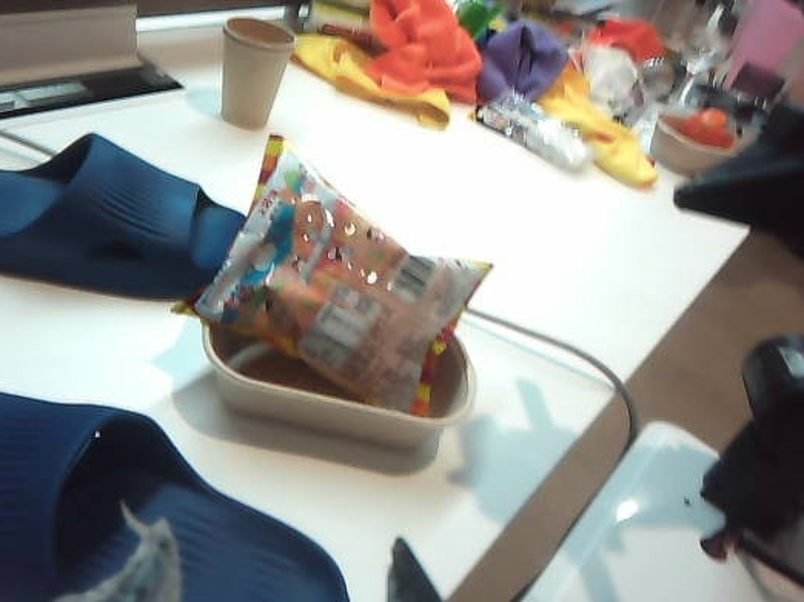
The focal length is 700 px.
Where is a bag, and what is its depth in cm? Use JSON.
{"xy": [345, 290], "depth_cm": 44.8}
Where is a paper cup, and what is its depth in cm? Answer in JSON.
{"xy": [254, 68], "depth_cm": 73.1}
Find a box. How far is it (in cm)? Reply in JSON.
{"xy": [336, 413], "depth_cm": 44.3}
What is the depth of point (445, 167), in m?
0.835
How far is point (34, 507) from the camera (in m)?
0.304
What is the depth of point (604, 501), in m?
0.501
